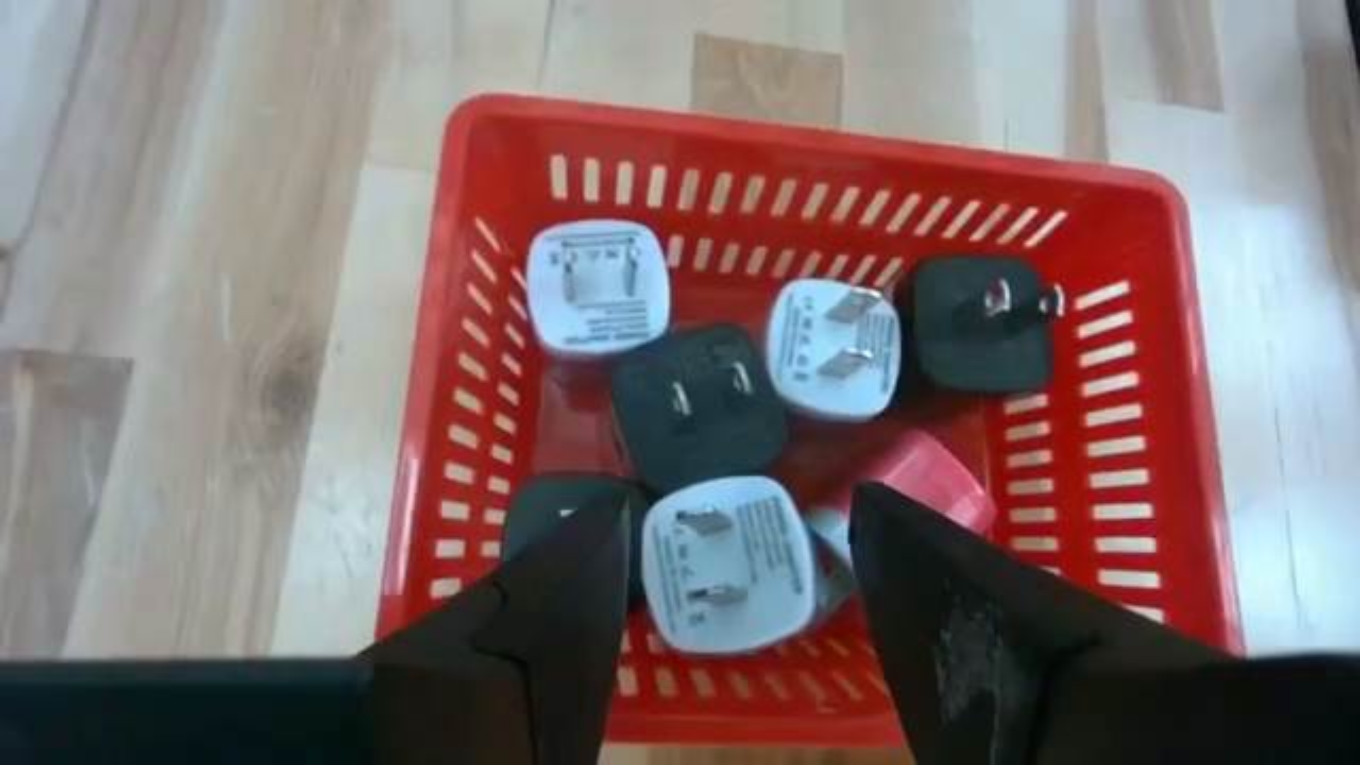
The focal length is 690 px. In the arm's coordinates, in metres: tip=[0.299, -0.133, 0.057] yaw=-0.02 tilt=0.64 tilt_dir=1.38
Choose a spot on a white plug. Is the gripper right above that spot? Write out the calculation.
White plug: at (598, 258)
Going straight down, the gripper lands at: (725, 522)
Gap right in the picture ≈ -0.025 m
Gap up in the picture ≈ 0.055 m
Picture right, in the arm's axes = (cos(yaw), sin(yaw)) = (cos(-0.02), sin(-0.02)) = (1.000, -0.020)
Picture up, in the arm's axes = (-sin(yaw), cos(yaw)) = (0.020, 1.000)
Move = gap right × picture right + gap up × picture up = -0.025 × (1.000, -0.020) + 0.055 × (0.020, 1.000) = (-0.024, 0.056) m
New position = tip + move = (0.299, -0.133) + (-0.024, 0.056) = (0.275, -0.077) m
Length of the move = √((-0.024)² + 0.056²) = 0.061 m
Lined up (within 0.02 m)? 0.061 ≥ 0.02, so no
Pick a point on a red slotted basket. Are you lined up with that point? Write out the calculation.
Red slotted basket: at (772, 202)
Going straight down, the gripper lands at: (725, 522)
Gap right in the picture ≈ 0.012 m
Gap up in the picture ≈ 0.067 m
Picture right, in the arm's axes = (cos(yaw), sin(yaw)) = (cos(-0.02), sin(-0.02)) = (1.000, -0.020)
Picture up, in the arm's axes = (-sin(yaw), cos(yaw)) = (0.020, 1.000)
Move = gap right × picture right + gap up × picture up = 0.012 × (1.000, -0.020) + 0.067 × (0.020, 1.000) = (0.013, 0.067) m
New position = tip + move = (0.299, -0.133) + (0.013, 0.067) = (0.312, -0.066) m
Length of the move = √(0.013² + 0.067²) = 0.068 m
Lined up (within 0.02 m)? 0.068 ≥ 0.02, so no
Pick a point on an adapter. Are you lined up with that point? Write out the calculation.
Adapter: at (702, 426)
Going straight down, the gripper lands at: (725, 522)
Gap right in the picture ≈ -0.003 m
Gap up in the picture ≈ 0.019 m
Picture right, in the arm's axes = (cos(yaw), sin(yaw)) = (cos(-0.02), sin(-0.02)) = (1.000, -0.020)
Picture up, in the arm's axes = (-sin(yaw), cos(yaw)) = (0.020, 1.000)
Move = gap right × picture right + gap up × picture up = -0.003 × (1.000, -0.020) + 0.019 × (0.020, 1.000) = (-0.003, 0.019) m
New position = tip + move = (0.299, -0.133) + (-0.003, 0.019) = (0.296, -0.114) m
Length of the move = √((-0.003)² + 0.019²) = 0.019 m
Lined up (within 0.02 m)? 0.019 < 0.02, so yes
